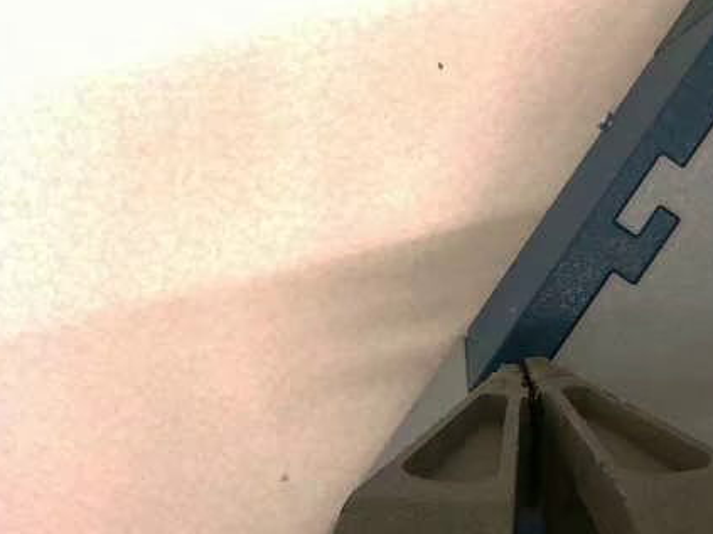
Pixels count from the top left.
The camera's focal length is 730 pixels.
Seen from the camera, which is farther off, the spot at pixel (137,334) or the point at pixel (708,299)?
the spot at pixel (137,334)
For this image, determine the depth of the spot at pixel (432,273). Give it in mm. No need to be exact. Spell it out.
one hundred sixty millimetres
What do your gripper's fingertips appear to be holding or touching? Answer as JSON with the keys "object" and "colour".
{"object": "notched strip", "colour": "blue"}
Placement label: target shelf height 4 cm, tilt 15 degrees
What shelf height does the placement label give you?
The label gives a shelf height of 4 cm.
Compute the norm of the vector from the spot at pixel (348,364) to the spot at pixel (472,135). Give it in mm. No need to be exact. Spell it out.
fifty-seven millimetres
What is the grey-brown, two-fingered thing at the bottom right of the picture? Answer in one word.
Gripper
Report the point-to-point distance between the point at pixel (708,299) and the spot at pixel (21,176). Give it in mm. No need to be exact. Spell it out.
one hundred forty-six millimetres
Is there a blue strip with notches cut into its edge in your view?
Yes, a blue strip with a notched edge runs diagonally along the right side.
